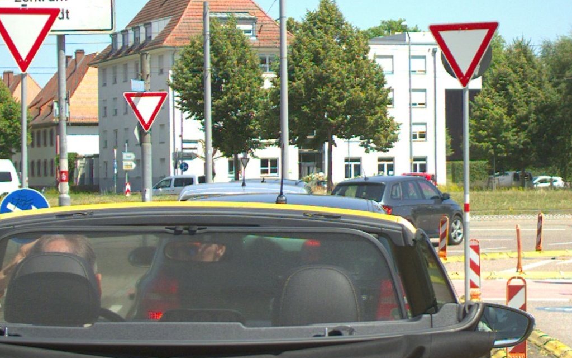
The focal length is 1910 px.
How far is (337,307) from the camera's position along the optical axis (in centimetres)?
463

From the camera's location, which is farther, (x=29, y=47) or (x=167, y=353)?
(x=29, y=47)

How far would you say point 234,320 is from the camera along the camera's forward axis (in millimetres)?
4648

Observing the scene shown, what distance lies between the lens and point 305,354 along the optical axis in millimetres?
3850

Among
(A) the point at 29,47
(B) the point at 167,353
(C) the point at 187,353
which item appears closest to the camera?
(B) the point at 167,353

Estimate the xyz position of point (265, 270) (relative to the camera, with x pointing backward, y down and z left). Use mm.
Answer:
(-4659, 221, 51)

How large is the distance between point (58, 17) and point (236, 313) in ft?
55.9

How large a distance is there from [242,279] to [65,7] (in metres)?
21.2

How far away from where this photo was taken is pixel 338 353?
3749 mm

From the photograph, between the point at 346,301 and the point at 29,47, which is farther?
the point at 29,47

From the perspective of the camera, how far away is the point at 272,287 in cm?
466

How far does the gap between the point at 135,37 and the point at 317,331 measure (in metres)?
21.5

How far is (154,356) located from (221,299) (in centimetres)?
81

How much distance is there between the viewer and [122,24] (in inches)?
1008

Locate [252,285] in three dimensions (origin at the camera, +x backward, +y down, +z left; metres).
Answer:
(-4.66, 0.26, 0.08)

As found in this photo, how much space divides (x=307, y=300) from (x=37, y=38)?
16988mm

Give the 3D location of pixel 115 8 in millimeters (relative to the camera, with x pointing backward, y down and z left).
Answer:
(-25598, -2257, 2280)

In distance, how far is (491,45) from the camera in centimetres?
2144

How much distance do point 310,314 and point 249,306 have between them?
15cm

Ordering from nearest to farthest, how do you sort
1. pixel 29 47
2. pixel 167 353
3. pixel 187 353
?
1. pixel 167 353
2. pixel 187 353
3. pixel 29 47

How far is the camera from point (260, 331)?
15.2ft

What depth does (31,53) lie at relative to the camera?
21386 millimetres
